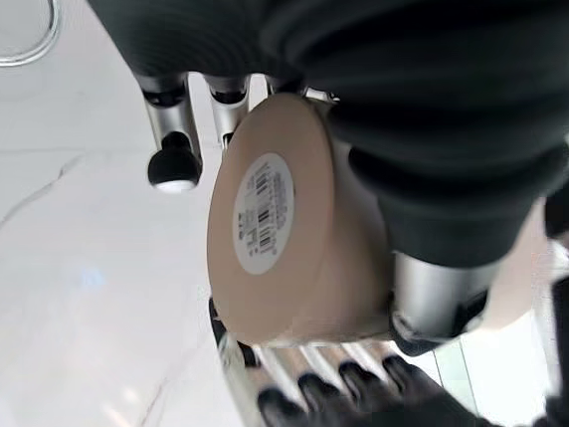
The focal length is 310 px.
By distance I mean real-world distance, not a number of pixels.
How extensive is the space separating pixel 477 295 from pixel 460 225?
2.6cm

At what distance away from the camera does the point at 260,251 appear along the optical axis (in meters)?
0.103

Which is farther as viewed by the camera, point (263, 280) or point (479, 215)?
point (263, 280)

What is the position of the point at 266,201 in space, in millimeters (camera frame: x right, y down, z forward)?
(-6, -4, 103)

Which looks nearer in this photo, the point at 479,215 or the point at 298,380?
the point at 479,215

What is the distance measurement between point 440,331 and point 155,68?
0.371 feet

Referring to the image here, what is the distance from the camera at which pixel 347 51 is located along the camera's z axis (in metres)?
0.057

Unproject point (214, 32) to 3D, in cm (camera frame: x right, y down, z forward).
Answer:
(-1.7, -4.3, 7.4)

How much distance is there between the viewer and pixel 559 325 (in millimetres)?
102

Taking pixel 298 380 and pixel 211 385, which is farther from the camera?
pixel 211 385

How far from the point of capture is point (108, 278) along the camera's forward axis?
2.010ft

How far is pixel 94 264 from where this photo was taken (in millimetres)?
602

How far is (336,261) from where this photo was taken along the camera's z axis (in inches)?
3.16

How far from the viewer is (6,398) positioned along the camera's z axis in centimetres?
47.9

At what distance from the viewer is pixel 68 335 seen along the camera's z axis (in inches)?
21.74

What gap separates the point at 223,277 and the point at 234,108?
0.239ft

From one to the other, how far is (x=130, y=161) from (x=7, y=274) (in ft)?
1.002

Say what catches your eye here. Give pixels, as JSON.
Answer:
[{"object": "round white sticker", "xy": [264, 214]}]
